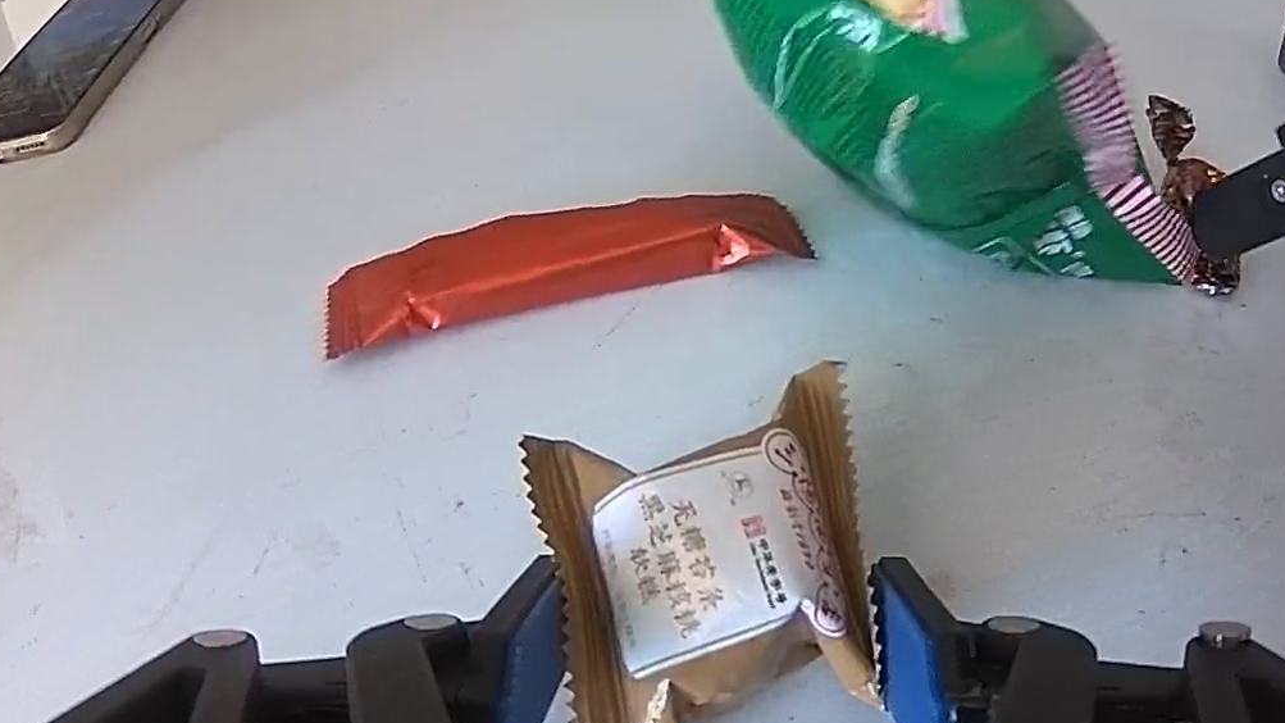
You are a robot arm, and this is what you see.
Suppose a sound pulse were emitted from the camera. Which would it hit later, the red bar or the brown snack packet at [711, 578]?
Answer:
the red bar
Reading the image from left to right, which do you come to first, the phone or the red bar?
Answer:
the phone
If every pixel's x is replaced by image width minus x, does the brown snack packet at [711, 578] then sit to the right or left of the phone?
Answer:
left
If a printer prints this photo starting from its bottom edge, which of the red bar or the phone gets printed first?
Answer:
the red bar
If someone denied that the brown snack packet at [711, 578] is nearer the camera than the red bar, would they be right or wrong?
Answer:
wrong
